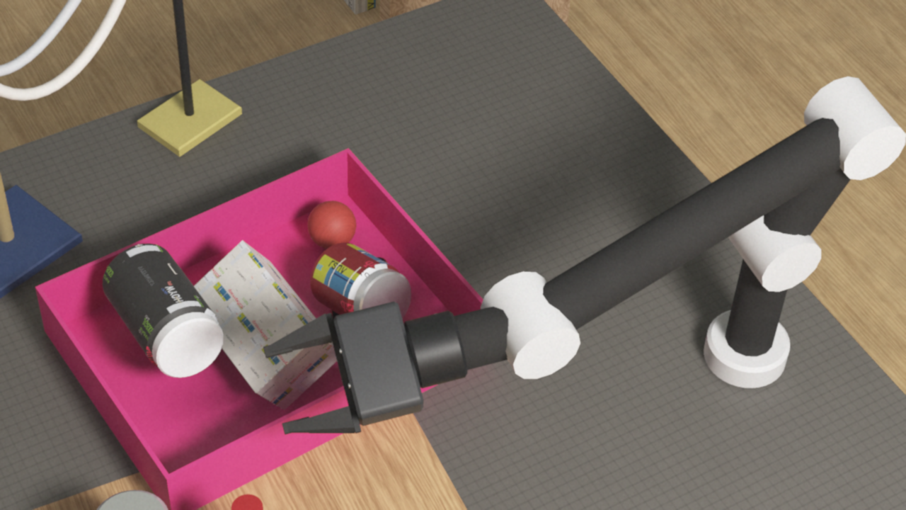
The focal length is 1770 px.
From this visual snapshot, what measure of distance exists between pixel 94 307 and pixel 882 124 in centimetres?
88.5

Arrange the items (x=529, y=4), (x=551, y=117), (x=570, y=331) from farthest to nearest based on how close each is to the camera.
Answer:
(x=529, y=4), (x=551, y=117), (x=570, y=331)

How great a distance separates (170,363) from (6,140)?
1696mm

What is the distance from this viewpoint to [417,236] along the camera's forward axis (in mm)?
1994

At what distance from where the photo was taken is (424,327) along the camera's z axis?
1659 mm

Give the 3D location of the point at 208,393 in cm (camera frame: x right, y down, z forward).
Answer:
(-26.5, 15.0, 191.7)

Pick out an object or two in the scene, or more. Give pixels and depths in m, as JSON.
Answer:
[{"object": "jar", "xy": [357, 280], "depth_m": 1.901}]

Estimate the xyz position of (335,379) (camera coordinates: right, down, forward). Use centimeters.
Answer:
(-12.9, 13.6, 193.6)

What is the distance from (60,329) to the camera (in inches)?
74.49

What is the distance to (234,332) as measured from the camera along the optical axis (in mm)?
1891

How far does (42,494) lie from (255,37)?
75.94 inches

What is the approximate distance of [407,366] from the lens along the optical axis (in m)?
1.652

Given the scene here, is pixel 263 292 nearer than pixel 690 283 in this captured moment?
Yes

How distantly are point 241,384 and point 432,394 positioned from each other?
209mm

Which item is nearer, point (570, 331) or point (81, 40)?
point (570, 331)

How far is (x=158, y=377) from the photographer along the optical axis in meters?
1.928

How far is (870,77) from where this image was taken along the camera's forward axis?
3609 mm

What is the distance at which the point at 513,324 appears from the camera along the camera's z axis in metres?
1.659
